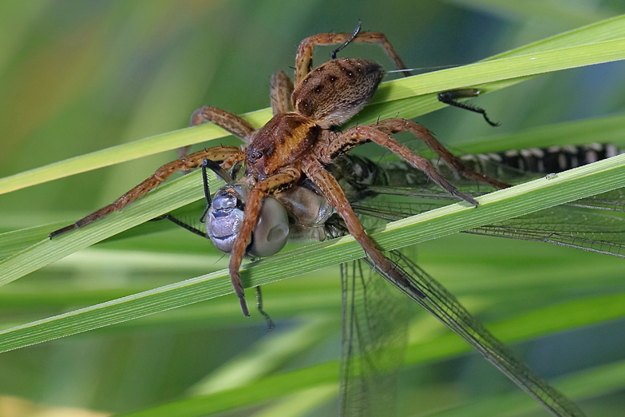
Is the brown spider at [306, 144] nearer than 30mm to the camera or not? No
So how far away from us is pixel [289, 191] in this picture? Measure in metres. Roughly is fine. 0.07
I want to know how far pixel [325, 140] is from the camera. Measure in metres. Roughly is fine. 0.07
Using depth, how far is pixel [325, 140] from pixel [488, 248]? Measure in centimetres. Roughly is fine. 2
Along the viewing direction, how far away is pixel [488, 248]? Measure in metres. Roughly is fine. 0.08
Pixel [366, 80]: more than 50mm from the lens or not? Yes
